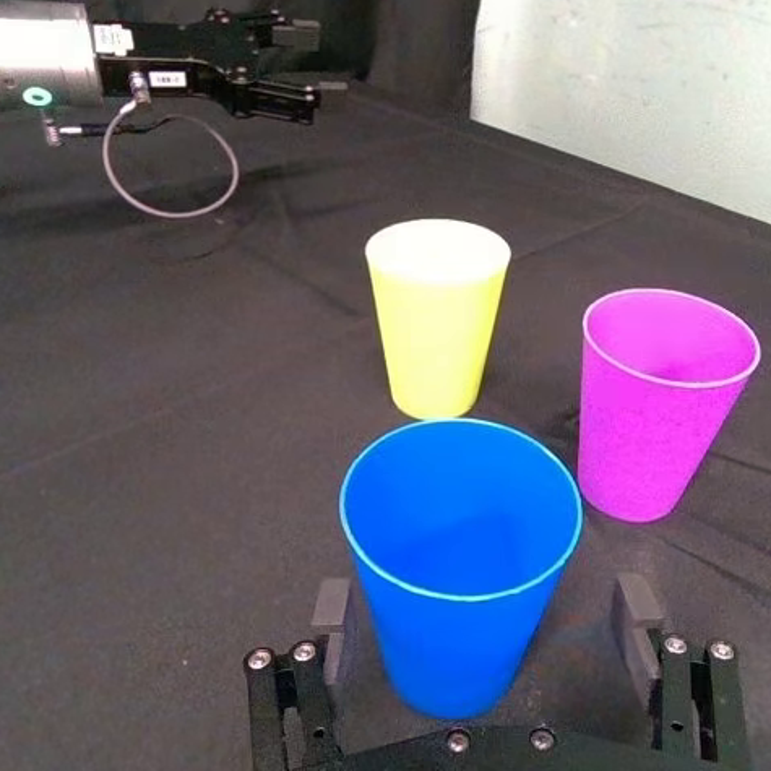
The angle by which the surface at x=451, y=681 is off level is 81°.
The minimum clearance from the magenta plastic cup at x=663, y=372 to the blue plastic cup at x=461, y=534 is 0.05 metres.
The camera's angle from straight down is 52°.
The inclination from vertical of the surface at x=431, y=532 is 8°.
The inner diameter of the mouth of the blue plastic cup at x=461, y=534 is 0.06 metres.
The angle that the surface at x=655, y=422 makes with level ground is 82°.
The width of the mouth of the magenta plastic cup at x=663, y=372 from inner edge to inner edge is 0.06 metres.
